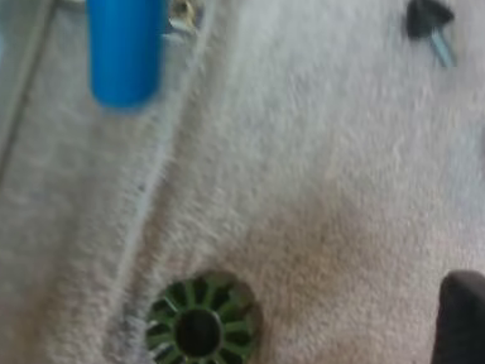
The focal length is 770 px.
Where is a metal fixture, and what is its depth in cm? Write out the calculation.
Pixel: (203, 327)
Opposite edges: (147, 342), (255, 322)
Size in pixels = sqrt((255 - 147)^2 + (342 - 322)^2) = 110 px
Actual size ≈ 4.1 cm
Depth = focal length * actual size / size in pixels = 770 * 4.1 / 110 = 28.7 cm
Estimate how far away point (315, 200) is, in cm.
31.9
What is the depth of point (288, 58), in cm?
32.8
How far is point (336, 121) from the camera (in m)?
0.32
